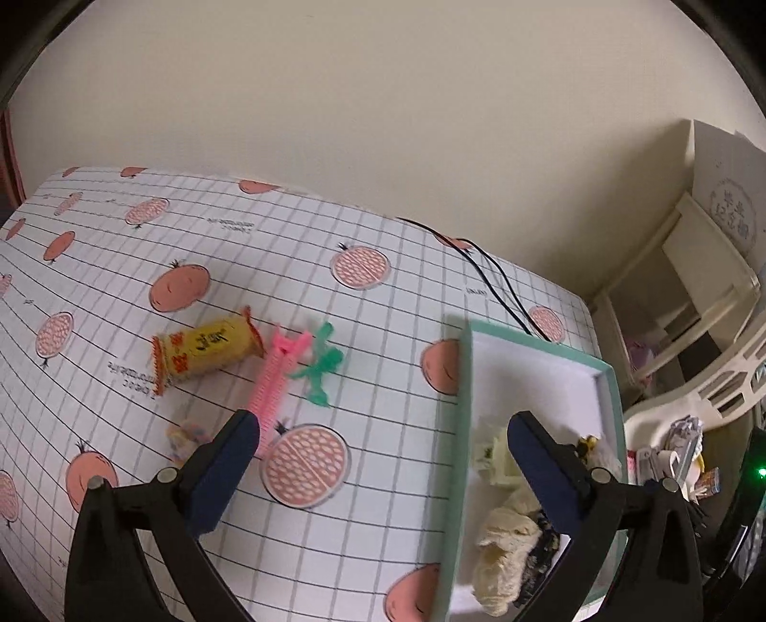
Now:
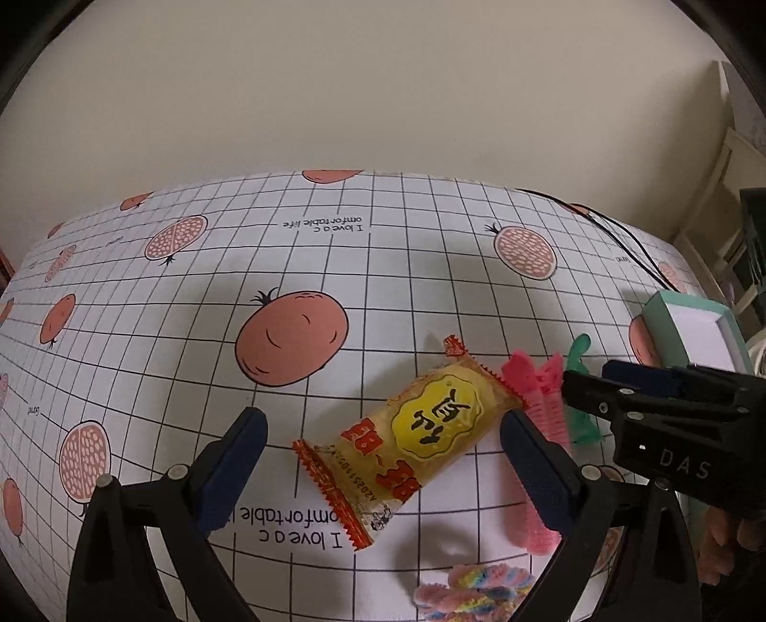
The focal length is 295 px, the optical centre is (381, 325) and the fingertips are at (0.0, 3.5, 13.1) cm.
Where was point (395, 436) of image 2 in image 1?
[187, 341]
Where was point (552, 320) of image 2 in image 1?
[342, 317]
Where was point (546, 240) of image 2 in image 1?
[389, 262]
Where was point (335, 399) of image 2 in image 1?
[182, 324]
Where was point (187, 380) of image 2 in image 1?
[123, 299]
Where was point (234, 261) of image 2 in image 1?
[171, 238]
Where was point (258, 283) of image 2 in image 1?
[177, 255]
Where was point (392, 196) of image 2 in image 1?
[285, 211]
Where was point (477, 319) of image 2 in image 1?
[280, 302]
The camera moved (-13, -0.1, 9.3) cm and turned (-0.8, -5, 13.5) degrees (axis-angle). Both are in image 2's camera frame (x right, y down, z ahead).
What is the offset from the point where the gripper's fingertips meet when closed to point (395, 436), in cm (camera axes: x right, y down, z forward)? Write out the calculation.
Match in image 1: (187, 341)
Lens distortion: too large to triangulate
Depth by eye ≈ 10.9 cm
Right of the camera ≈ 0.6 cm
Down from the camera ≈ 4.3 cm
Offset = (right, down, depth) − fingertips = (0.6, 4.3, 10.9) − (0.0, 3.5, 13.1) = (0.6, 0.8, -2.2) cm
Between the fingers? yes
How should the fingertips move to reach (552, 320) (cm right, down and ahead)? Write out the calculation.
Match in image 1: (342, 317)
Lens distortion: too large to triangulate
Depth by eye ≈ 17.5 cm
Right of the camera ≈ 11.6 cm
Down from the camera ≈ -0.4 cm
Offset = (right, down, depth) − fingertips = (11.6, -0.4, 17.5) − (0.0, 3.5, 13.1) = (11.6, -3.9, 4.4) cm
Between the fingers? no
